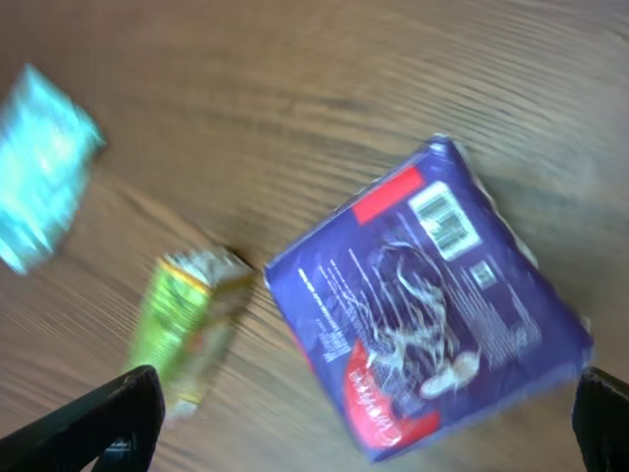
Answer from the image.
Operator: What distance along the pointing axis separates the jaws from the purple packet at (x=438, y=329) (millimetres)? Answer in JSON.
Robot: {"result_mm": 86}
Operator: What distance along the pointing axis separates the jaws from the teal packet at (x=24, y=171) (millimetres)? Answer in JSON.
Robot: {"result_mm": 237}
Operator: how much left or right till im lined up with the purple packet at (x=438, y=329)
(in millimetres) Answer in JSON. Positive means left.
Robot: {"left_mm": -33}
Operator: Lateral offset, tool tip to the teal packet at (x=24, y=171) (millimetres)? Answer in JSON. Use signs: + is left.
Robot: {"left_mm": 262}
